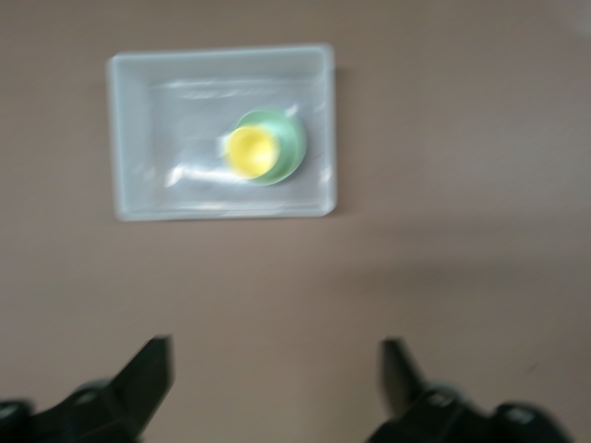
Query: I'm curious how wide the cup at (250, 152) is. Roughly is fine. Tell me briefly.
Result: 8 cm or so.
